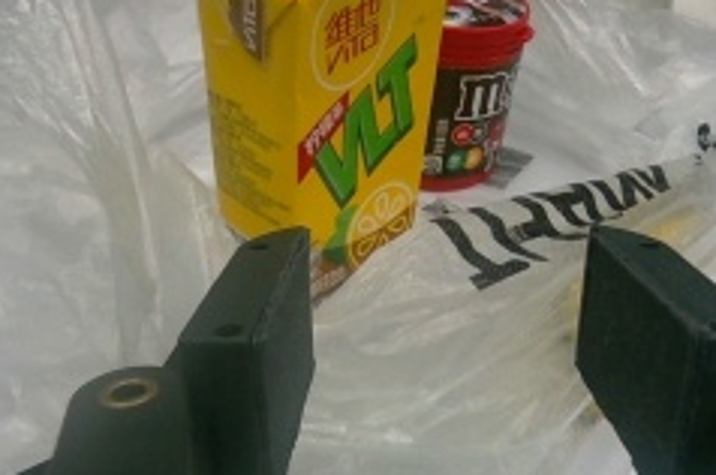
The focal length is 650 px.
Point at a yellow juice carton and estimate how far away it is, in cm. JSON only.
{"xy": [320, 7], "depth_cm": 16.4}
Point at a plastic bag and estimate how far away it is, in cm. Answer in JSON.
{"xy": [473, 380], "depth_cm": 14.2}
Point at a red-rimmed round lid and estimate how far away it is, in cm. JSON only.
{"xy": [488, 10], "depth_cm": 25.3}
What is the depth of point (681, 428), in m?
0.08
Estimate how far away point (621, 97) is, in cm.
30.3
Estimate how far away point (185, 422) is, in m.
0.07
